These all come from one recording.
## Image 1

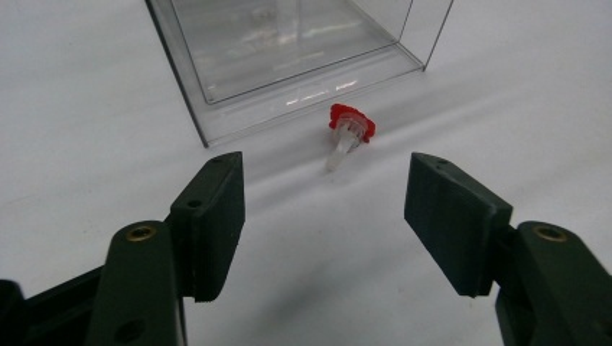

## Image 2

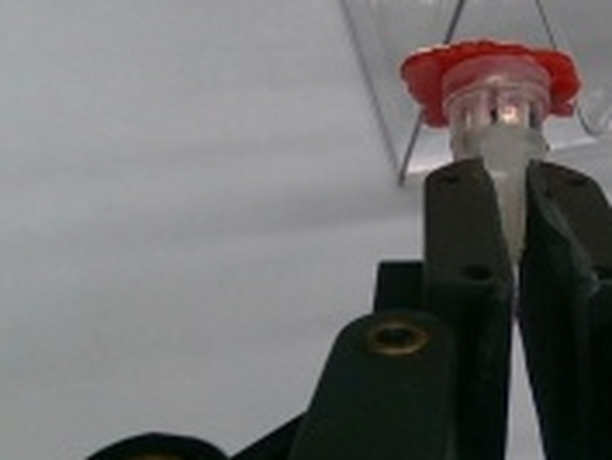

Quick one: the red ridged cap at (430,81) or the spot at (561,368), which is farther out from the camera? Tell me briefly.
The red ridged cap at (430,81) lies farther out.
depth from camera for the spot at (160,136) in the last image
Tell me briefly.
The depth is 263 mm.
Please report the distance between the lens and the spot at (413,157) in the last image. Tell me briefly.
It's roughly 265 mm from the lens.
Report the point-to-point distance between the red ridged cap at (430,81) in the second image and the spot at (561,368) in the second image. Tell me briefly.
Around 66 mm.
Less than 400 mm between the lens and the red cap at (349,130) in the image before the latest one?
Yep.
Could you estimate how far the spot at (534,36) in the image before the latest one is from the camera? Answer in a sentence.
The camera is 227 mm from the spot at (534,36) in the image before the latest one.
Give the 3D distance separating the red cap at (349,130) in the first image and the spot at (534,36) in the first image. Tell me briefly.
Straight line: 172 mm.
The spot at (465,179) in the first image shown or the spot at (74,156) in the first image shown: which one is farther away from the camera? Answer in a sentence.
The farther one is the spot at (74,156) in the first image shown.
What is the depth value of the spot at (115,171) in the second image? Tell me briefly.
Around 257 mm.
